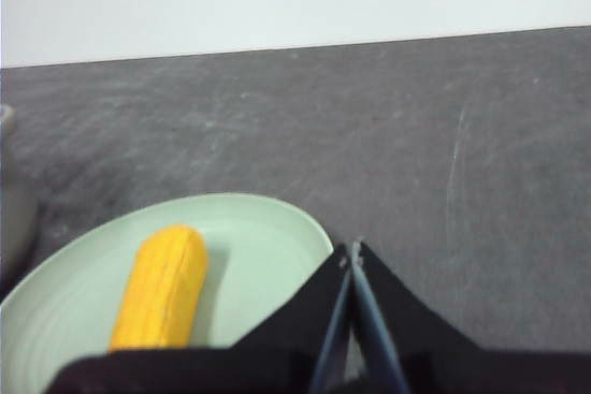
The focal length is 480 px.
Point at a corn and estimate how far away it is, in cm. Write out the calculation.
Pixel: (170, 265)
Endpoints: (127, 282), (197, 301)
Apparent size = sqrt((197 - 127)^2 + (301 - 282)^2) = 73 px
Physical size: about 4.0 cm
Distance from the camera = focal length * physical size / apparent size = 480 * 4.0 / 73 = 26.3 cm
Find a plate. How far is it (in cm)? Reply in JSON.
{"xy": [265, 244], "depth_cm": 34.7}
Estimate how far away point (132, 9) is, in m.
0.784
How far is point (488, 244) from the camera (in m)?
0.336
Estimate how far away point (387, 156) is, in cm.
45.6
